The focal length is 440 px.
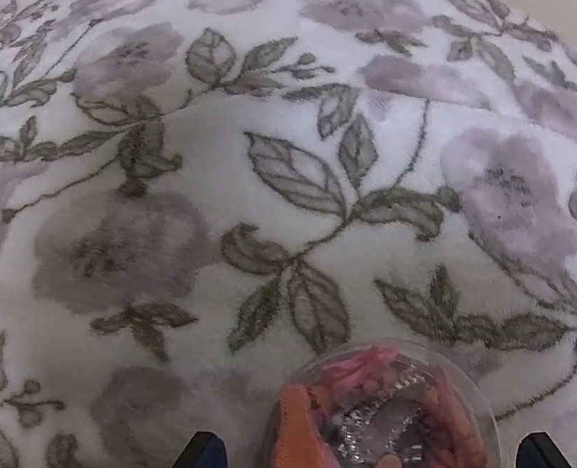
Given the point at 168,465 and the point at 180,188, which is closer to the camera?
the point at 168,465

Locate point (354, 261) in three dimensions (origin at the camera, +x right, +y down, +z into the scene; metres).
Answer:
(0.024, 0.010, 0.157)

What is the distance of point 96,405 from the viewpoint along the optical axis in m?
0.130

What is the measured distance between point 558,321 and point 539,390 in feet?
0.103

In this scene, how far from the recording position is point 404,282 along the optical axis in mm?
153

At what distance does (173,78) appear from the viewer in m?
0.204

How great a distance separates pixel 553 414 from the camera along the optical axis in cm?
12.8

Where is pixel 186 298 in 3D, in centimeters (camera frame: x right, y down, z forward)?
(-3.6, 2.1, 14.9)

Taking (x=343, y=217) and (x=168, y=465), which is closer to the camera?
(x=168, y=465)

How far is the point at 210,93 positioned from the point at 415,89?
0.099 meters

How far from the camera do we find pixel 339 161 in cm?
17.8

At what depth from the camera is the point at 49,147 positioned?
0.606 feet

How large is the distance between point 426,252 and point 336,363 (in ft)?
0.221

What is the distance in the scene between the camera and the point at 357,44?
8.64 inches

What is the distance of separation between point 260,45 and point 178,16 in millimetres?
63

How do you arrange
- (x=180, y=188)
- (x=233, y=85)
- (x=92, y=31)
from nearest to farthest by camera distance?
(x=180, y=188)
(x=233, y=85)
(x=92, y=31)

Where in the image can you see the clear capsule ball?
(379, 463)

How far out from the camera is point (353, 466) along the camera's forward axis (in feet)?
0.329
